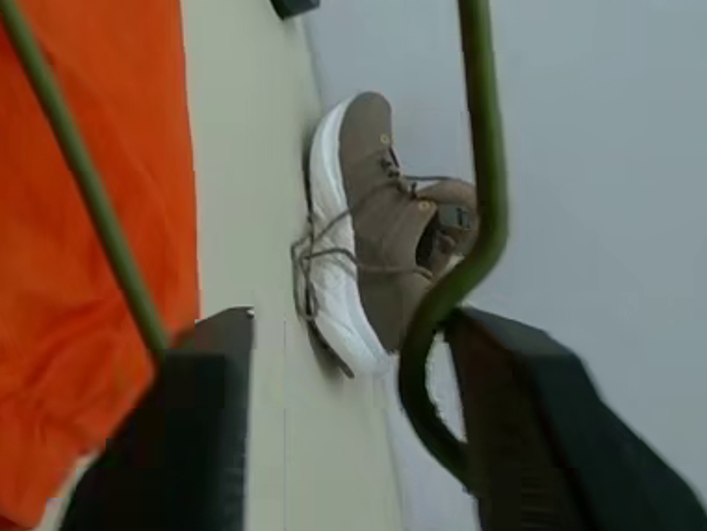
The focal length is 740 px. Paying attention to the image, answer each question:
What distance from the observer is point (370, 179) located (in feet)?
1.978

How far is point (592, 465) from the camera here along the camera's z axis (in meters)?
0.067

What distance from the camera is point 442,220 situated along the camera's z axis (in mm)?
601

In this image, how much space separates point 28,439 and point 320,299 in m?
0.374

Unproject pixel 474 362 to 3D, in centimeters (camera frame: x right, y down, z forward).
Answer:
(1.5, 1.2, 9.3)

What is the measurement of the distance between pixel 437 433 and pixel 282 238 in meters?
0.442

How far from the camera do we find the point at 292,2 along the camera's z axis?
0.655 meters

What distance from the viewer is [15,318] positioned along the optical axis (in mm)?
180

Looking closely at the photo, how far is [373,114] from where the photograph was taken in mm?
658

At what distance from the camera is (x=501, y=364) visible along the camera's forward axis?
0.083 m

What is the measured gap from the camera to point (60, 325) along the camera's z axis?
194mm

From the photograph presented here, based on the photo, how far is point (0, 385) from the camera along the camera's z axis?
174mm

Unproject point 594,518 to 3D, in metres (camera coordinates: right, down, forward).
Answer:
(0.020, 0.021, 0.063)

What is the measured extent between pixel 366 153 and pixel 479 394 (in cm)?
53.8

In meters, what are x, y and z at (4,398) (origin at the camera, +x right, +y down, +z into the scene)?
(-0.087, 0.033, 0.175)
